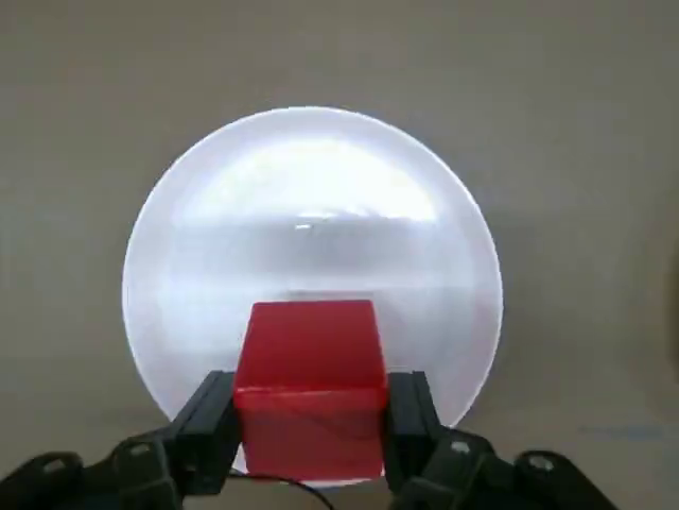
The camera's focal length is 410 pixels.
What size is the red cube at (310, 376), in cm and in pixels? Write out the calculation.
Actual span ≈ 6.2 cm
Endpoints: (310, 302), (310, 479)
Span in pixels = 479 − 302 = 177 px
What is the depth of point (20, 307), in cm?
22.7
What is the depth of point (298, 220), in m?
0.206
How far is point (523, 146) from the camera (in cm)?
20.2
